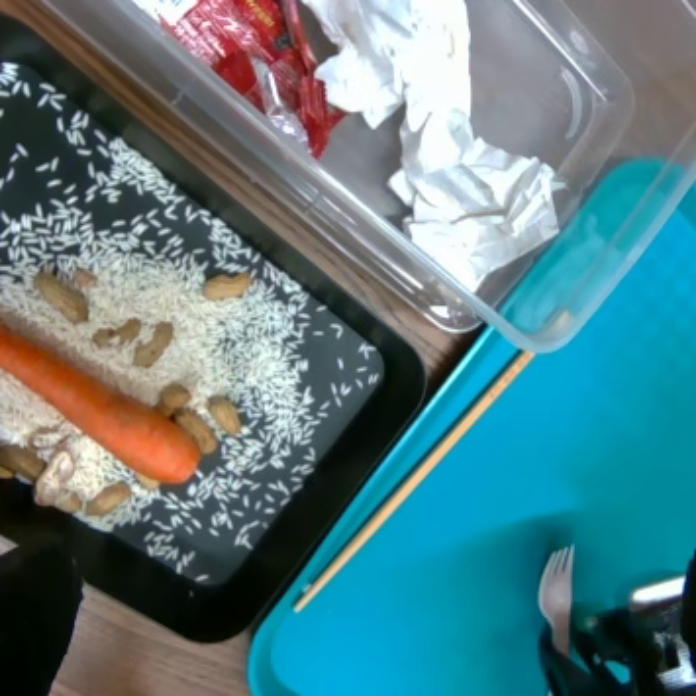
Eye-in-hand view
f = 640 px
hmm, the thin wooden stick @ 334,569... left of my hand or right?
Left

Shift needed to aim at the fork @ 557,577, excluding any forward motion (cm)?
11.4 centimetres right and 24.5 centimetres down

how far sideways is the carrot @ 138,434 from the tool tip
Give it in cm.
11.8 centimetres left

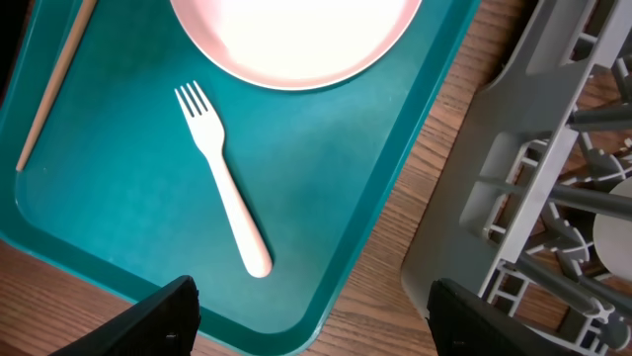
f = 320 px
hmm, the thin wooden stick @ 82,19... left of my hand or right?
Left

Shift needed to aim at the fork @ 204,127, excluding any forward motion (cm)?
8.5 centimetres left and 0.3 centimetres up

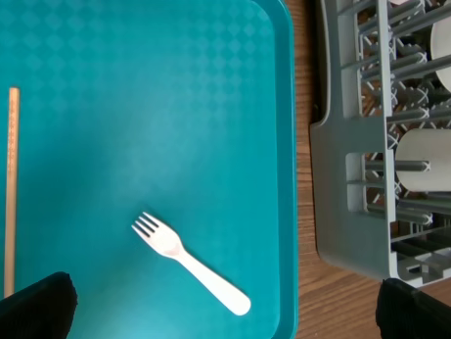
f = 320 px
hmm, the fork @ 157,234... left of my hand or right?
Left

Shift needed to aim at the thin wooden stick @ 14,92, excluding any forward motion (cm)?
17.9 centimetres left and 2.0 centimetres up

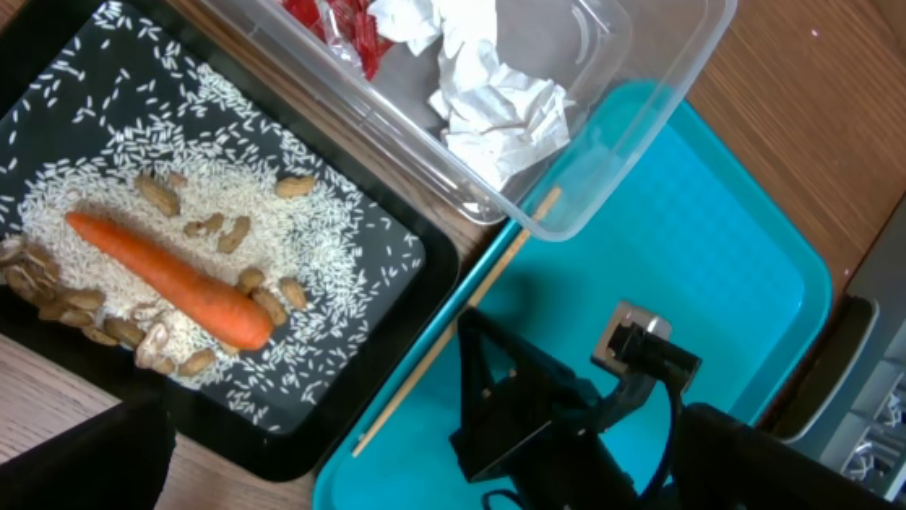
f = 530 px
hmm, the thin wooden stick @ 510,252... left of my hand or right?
Right

